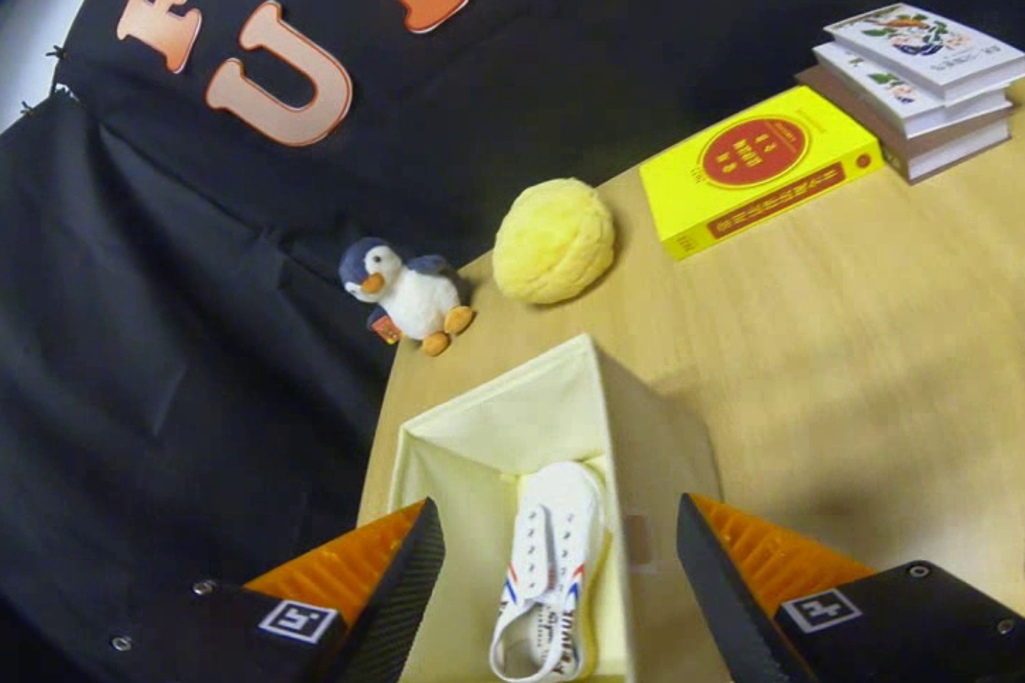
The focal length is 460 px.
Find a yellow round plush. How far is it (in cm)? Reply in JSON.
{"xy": [554, 242], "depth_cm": 48.4}
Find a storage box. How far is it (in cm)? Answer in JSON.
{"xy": [566, 408], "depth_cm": 30.7}
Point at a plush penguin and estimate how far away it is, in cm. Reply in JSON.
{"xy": [397, 284], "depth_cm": 63.4}
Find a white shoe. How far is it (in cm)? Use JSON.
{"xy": [547, 587], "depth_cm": 27.4}
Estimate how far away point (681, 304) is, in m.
0.442
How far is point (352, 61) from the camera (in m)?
0.584
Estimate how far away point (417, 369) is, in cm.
68.2
